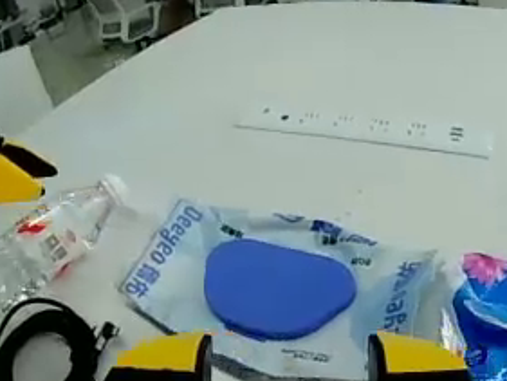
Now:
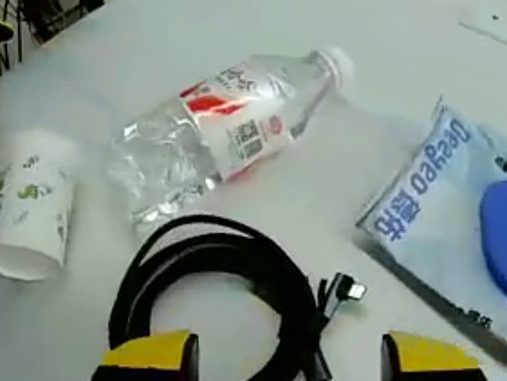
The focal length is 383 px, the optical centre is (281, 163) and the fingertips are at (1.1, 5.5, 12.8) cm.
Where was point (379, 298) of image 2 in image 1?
[137, 335]
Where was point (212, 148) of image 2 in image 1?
[33, 256]
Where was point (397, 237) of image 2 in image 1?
[143, 294]
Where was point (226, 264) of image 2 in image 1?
[48, 328]
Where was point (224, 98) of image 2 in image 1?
[36, 222]
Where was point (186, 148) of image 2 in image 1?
[18, 258]
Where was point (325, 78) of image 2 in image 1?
[106, 199]
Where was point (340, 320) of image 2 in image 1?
[112, 353]
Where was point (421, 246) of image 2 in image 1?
[159, 299]
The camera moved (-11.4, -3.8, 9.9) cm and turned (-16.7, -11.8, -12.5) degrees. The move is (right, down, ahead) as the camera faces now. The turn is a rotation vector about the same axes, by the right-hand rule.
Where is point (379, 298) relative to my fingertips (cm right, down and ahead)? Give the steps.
Same point in image 1: (137, 335)
Lens distortion: too large to triangulate
Depth: about 17.8 cm
Right of the camera: about 4.9 cm
Down from the camera: about 6.7 cm
From the fingertips = (right, down, depth) - fingertips = (4.9, 6.7, 17.8) - (1.1, 5.5, 12.8) = (3.8, 1.2, 5.0) cm
Would the fingertips close on that exact spot? no
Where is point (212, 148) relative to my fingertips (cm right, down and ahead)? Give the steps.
Same point in image 1: (33, 256)
Lens distortion: too large to triangulate
Depth: about 20.8 cm
Right of the camera = (x - centre x) * depth / focal length = (212 - 281) * 20.8 / 383 = -3.7 cm
Down from the camera = (y - centre y) * depth / focal length = (148 - 163) * 20.8 / 383 = -0.8 cm
From the fingertips = (right, down, depth) - fingertips = (-3.7, -0.8, 20.8) - (1.1, 5.5, 12.8) = (-4.8, -6.3, 8.0) cm
Would the fingertips close on that exact spot? no
